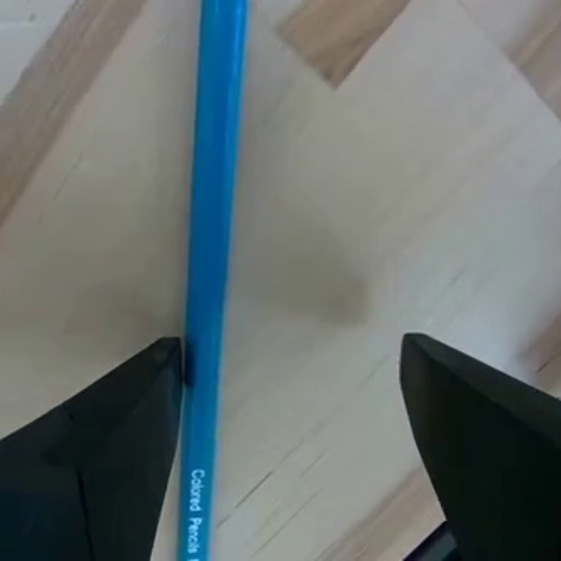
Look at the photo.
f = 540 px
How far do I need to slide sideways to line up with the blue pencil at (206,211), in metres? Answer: left by 0.016 metres
